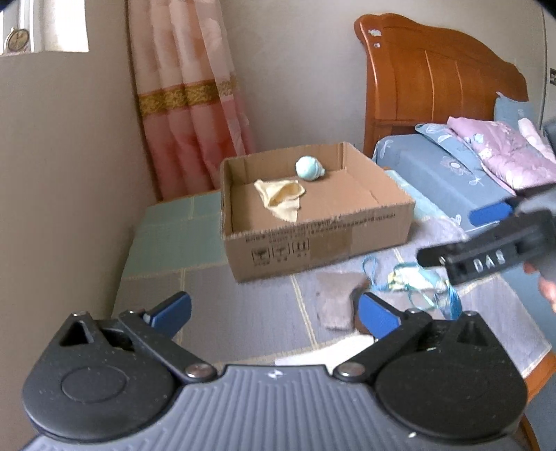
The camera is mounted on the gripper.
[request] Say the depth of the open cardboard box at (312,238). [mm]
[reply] 307 millimeters.
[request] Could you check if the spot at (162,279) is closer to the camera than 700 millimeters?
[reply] Yes
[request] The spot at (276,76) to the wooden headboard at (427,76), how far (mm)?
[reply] Estimated: 768 millimeters.
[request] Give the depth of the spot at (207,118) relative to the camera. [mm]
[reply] 678 millimeters.
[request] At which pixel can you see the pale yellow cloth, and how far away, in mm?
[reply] (280,198), 430 millimeters
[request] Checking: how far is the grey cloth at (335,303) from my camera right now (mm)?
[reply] The camera is 267 millimeters from the grey cloth at (335,303).
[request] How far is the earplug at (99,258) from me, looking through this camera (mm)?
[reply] I don't see any earplug in this image.
